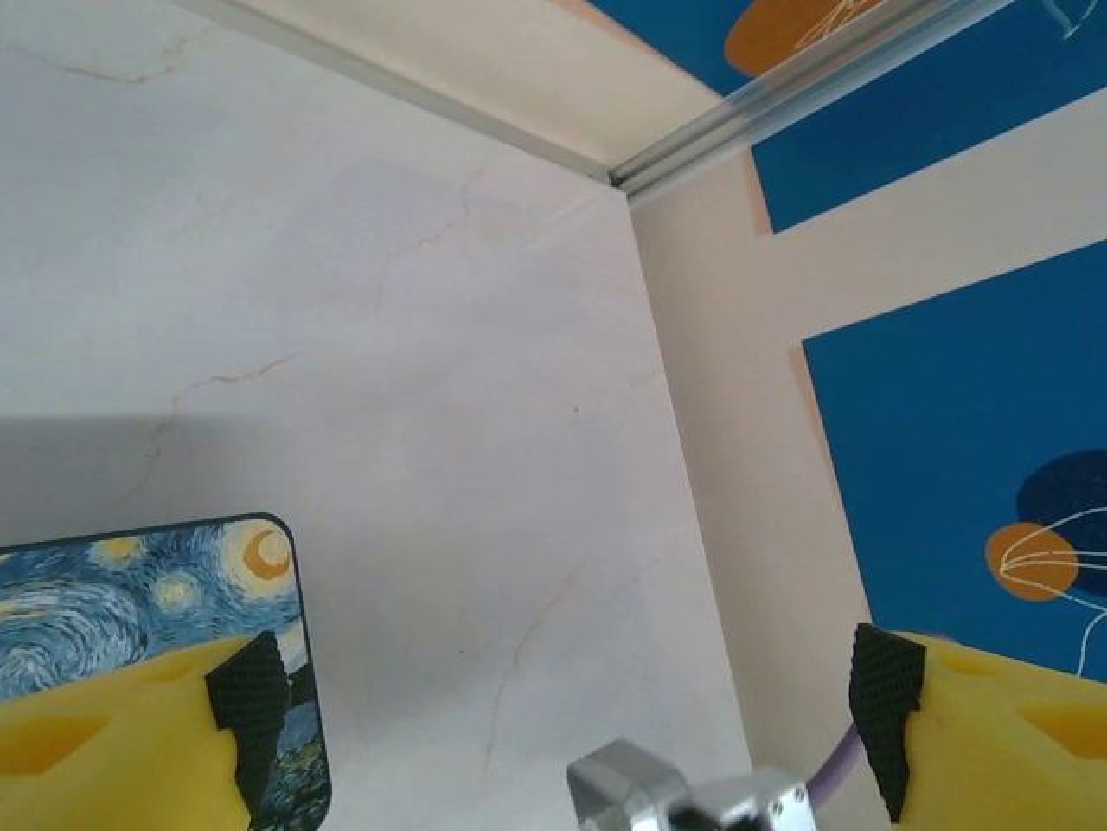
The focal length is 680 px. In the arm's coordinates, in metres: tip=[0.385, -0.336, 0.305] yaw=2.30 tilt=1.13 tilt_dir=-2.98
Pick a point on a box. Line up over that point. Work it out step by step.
Box: at (627, 786)
Spot straight below the gripper: (31, 702)
Gap right in the image ≈ 0.110 m
Gap up in the image ≈ -0.026 m
Image right, in the arm's axes = (cos(yaw), sin(yaw)) = (cos(2.30), sin(2.30)) = (-0.666, 0.746)
Image up, in the arm's axes = (-sin(yaw), cos(yaw)) = (-0.746, -0.666)
Move = gap right × image right + gap up × image up = 0.110 × (-0.666, 0.746) + (-0.026) × (-0.746, -0.666) = (-0.054, 0.099) m
Goal = tip + move = (0.385, -0.336) + (-0.054, 0.099) = (0.331, -0.237) m
Length of the move = √((-0.054)² + 0.099²) = 0.113 m
Lined up before the move (within 0.02 m)? 0.113 ≥ 0.02, so no
